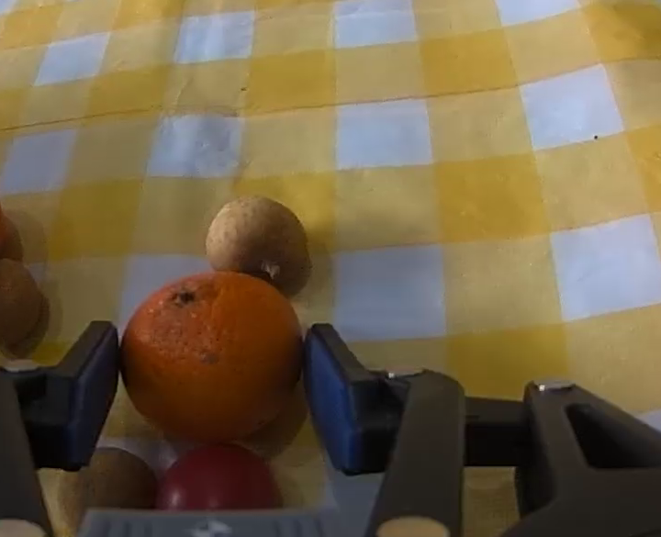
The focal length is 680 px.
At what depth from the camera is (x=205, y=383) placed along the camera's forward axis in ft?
0.431

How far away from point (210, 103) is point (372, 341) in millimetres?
106

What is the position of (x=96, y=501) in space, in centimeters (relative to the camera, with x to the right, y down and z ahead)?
(-5.0, 5.4, 14.2)

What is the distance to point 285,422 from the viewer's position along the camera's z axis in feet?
0.573

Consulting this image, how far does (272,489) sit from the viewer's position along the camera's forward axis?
145 mm

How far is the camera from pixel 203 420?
13.4 cm

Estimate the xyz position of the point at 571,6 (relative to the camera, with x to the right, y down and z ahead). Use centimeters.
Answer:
(9.0, -9.0, 22.5)

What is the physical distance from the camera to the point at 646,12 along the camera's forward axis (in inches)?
8.57

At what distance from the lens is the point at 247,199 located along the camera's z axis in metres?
0.186

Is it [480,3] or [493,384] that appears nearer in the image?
[493,384]

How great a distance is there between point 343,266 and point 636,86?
112 millimetres

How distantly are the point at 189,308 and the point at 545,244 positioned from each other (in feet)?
0.339

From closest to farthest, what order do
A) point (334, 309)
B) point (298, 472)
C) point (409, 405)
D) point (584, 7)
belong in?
1. point (409, 405)
2. point (298, 472)
3. point (334, 309)
4. point (584, 7)

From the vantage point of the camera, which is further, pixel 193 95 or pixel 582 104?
pixel 193 95

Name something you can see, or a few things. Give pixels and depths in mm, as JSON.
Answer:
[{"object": "red fruit", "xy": [219, 476], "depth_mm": 140}]

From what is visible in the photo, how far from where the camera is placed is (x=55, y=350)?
0.635ft

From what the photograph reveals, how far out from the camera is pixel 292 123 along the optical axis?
225 mm

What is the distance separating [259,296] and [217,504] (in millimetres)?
47
